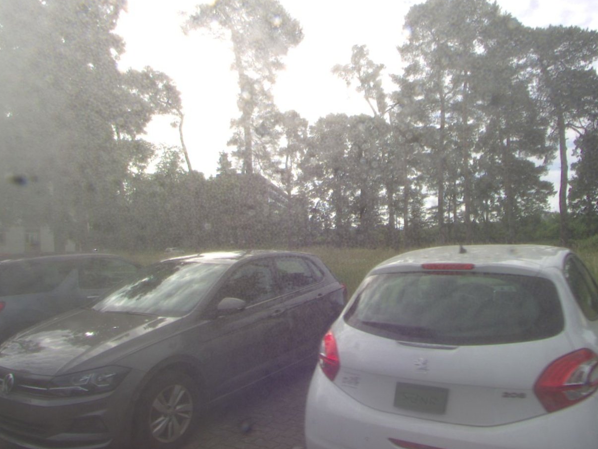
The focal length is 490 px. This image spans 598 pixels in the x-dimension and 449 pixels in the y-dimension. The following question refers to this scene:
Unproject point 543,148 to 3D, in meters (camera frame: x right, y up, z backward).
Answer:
(22.62, 6.71, -44.62)

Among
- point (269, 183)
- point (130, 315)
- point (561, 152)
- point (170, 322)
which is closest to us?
point (170, 322)

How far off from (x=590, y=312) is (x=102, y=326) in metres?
3.50

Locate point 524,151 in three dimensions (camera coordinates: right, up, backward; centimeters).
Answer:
(2136, 660, -4561)

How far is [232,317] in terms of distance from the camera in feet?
14.3

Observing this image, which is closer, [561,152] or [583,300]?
[583,300]

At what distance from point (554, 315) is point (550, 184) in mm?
52319

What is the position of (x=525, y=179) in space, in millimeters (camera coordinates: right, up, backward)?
(24269, 4660, -51592)

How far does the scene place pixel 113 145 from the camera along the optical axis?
3102 centimetres

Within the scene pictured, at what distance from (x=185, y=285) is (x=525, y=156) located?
152 feet

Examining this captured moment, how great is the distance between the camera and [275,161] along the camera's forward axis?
6232 cm

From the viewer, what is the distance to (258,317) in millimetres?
4562

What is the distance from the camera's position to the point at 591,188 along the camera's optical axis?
40939 millimetres

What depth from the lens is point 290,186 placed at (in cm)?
5458

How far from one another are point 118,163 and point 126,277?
3070cm

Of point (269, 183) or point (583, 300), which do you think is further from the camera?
point (269, 183)

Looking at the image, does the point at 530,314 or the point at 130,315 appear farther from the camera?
the point at 130,315

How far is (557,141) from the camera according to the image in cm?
3887

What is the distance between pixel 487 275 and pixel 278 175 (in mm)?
57670

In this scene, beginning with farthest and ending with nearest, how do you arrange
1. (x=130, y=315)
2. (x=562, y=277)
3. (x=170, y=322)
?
(x=130, y=315) > (x=170, y=322) > (x=562, y=277)

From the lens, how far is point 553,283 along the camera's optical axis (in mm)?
2585

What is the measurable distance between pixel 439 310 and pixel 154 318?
7.61 feet

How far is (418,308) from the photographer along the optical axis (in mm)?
2898
